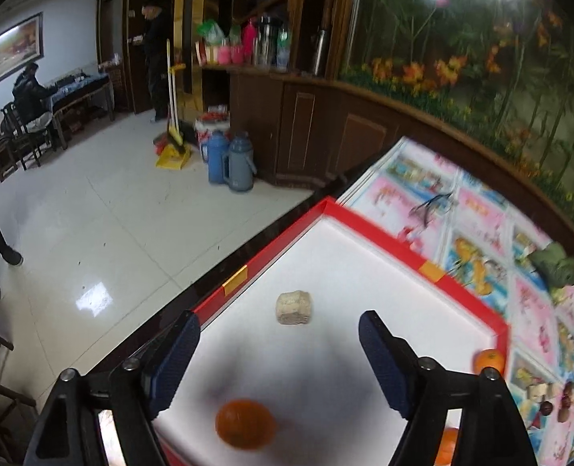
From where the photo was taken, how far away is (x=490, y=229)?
1.092 ft

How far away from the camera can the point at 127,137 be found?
6.859 ft

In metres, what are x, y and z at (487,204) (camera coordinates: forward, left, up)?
(0.370, -0.399, 0.063)

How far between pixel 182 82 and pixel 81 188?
3.895 feet

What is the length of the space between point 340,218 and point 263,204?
1245mm

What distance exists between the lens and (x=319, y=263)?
22.5 centimetres

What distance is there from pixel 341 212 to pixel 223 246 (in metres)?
1.047

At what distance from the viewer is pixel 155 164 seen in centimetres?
170.7

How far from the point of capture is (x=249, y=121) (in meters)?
1.394

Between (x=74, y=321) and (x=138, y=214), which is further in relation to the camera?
(x=138, y=214)

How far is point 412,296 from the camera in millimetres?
212

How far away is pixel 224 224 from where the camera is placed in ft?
4.354

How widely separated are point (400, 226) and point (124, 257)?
1283mm

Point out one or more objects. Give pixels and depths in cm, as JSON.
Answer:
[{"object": "red-rimmed tray", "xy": [465, 293], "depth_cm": 19.8}]

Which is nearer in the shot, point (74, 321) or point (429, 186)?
point (429, 186)

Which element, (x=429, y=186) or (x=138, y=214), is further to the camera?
(x=138, y=214)

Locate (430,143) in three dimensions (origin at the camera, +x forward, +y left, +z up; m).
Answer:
(0.975, -0.680, 0.433)

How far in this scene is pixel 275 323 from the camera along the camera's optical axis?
0.586ft
